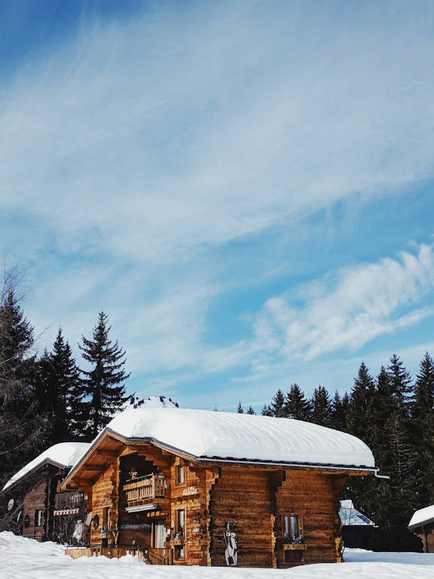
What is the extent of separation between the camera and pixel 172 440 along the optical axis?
21209 millimetres

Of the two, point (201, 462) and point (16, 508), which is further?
point (16, 508)

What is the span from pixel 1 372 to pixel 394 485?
44.6 metres

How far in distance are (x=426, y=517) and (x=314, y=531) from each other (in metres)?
27.1

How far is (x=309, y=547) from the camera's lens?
22.4m

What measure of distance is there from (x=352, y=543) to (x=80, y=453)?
76.3ft

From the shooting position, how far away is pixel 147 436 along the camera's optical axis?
21.6 meters

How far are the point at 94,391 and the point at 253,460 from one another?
120 ft

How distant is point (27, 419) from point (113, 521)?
24.4 m

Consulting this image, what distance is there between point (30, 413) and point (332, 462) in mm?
32116

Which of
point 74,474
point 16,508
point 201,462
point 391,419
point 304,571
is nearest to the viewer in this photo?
point 304,571

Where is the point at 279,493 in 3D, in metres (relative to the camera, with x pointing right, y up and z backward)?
(2.06, -6.86, -22.37)

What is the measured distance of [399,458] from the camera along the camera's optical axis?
57723 millimetres

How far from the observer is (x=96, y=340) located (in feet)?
190

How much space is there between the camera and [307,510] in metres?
22.7

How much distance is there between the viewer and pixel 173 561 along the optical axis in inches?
878

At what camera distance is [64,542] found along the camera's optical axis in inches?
1347

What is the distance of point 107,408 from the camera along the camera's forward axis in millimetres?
54972

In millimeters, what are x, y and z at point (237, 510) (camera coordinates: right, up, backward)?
(646, -7135, -21415)

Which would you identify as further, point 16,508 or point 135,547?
point 16,508

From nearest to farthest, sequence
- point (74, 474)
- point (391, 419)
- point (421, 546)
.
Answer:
point (74, 474), point (421, 546), point (391, 419)

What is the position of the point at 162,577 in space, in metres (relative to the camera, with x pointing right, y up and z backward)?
(-1.11, -5.91, -13.48)

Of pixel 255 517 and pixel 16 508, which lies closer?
pixel 255 517
